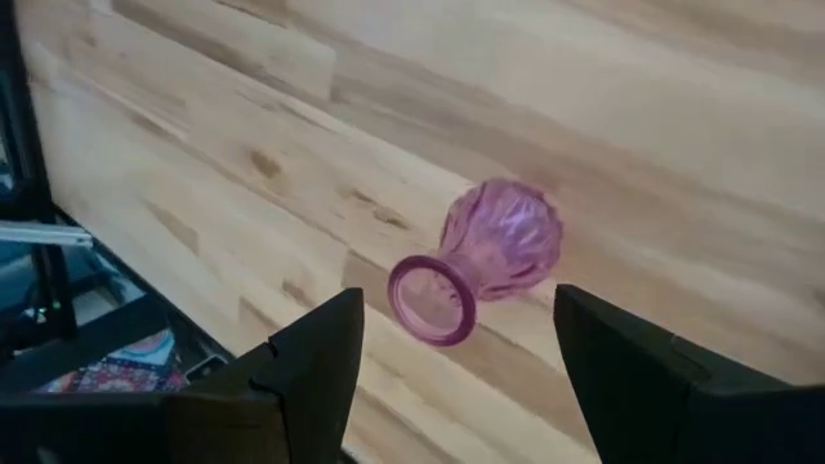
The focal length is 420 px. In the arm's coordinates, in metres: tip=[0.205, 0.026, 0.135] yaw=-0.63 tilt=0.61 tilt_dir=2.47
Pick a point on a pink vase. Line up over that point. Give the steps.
Pink vase: pixel (496, 257)
Where the gripper would land: (597, 193)
Error right in the image ~ -0.023 m
Error up in the image ~ -0.016 m
Image right, in the arm's axes = (cos(yaw), sin(yaw)) = (cos(-0.63), sin(-0.63)) = (0.808, -0.589)
Image up, in the arm's axes = (-sin(yaw), cos(yaw)) = (0.589, 0.808)
Move = error right * image right + error up * image up = -0.023 * (0.808, -0.589) + (-0.016) * (0.589, 0.808) = (-0.028, 0.001) m
Target = tip + move = (0.205, 0.026) + (-0.028, 0.001) = (0.177, 0.027) m
Length of the move = sqrt((-0.028)**2 + 0.001**2) = 0.028 m
Lined up already (within 0.02 m)? 0.028 >= 0.02, so no
